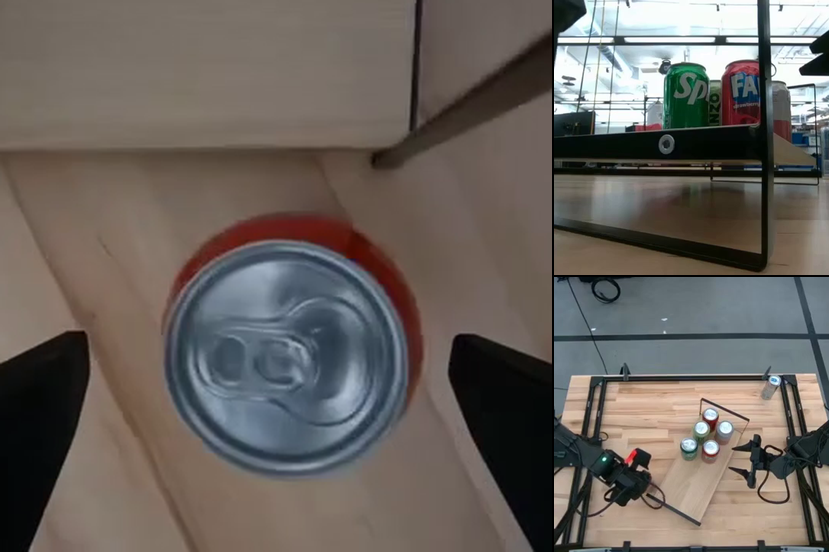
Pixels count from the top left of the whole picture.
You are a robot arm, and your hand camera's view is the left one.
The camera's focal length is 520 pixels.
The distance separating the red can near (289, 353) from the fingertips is 0.3 inches.
